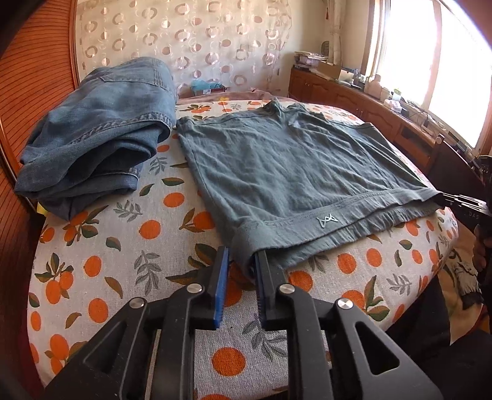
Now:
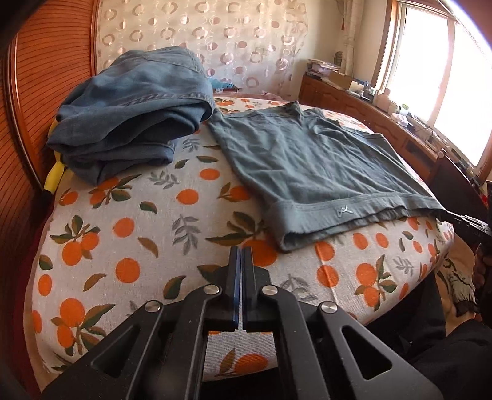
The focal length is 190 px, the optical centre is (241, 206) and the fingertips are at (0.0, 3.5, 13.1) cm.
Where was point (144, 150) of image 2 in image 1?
[106, 182]
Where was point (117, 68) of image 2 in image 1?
[76, 94]
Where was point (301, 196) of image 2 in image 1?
[276, 211]
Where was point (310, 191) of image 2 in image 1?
[286, 205]
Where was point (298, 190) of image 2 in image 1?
[272, 204]
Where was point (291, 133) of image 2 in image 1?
[269, 134]
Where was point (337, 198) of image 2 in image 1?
[319, 207]
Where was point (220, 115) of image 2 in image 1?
[190, 124]
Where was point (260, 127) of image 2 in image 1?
[234, 132]
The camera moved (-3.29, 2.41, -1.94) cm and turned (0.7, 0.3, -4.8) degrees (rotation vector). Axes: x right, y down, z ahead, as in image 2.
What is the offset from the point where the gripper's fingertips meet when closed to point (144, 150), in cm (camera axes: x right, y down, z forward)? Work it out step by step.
Same point in image 1: (106, 182)
Lens distortion: too large to triangulate
Depth ≈ 17.2 cm
Right of the camera ≈ -10.0 cm
Down from the camera ≈ -5.7 cm
From the fingertips = (right, down, depth) - fingertips = (-10.0, -5.7, 17.2) - (0.0, 3.5, 13.1) = (-10.0, -9.2, 4.1) cm
Between the fingers? no
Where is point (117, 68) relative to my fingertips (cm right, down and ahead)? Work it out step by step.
Same point in image 1: (76, 94)
Lens distortion: too large to triangulate
Depth ≈ 15.3 cm
Right of the camera ≈ -15.8 cm
Down from the camera ≈ -17.6 cm
From the fingertips = (right, down, depth) - fingertips = (-15.8, -17.6, 15.3) - (0.0, 3.5, 13.1) = (-15.8, -21.1, 2.2) cm
Between the fingers? no
